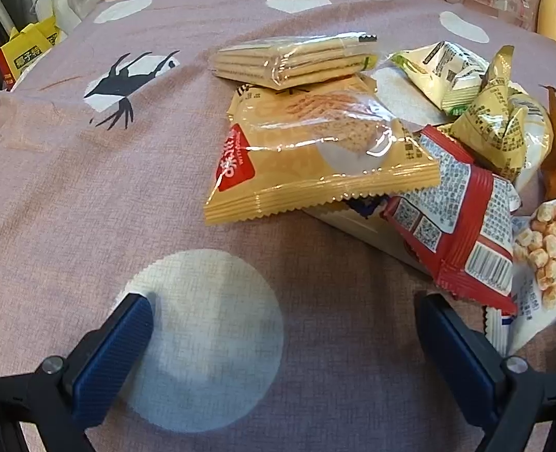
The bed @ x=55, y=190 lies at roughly 135 mm from the camera.
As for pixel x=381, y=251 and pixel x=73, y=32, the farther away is pixel x=73, y=32.
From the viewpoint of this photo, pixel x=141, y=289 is 114 mm away.
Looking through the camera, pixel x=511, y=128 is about 113 mm away.
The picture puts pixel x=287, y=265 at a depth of 122 mm.
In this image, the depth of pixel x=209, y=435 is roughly 87 mm.
